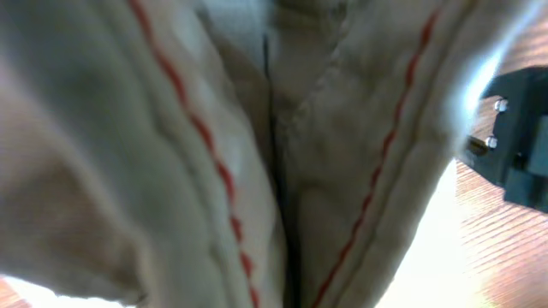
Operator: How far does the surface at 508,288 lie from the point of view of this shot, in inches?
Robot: 12.3 in
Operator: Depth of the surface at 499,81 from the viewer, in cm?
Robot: 15.7 cm
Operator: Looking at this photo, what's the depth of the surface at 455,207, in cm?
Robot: 26.2 cm
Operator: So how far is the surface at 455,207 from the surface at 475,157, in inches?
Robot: 4.5 in
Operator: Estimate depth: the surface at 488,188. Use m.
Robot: 0.262 m
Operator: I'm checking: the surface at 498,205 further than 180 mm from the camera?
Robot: yes
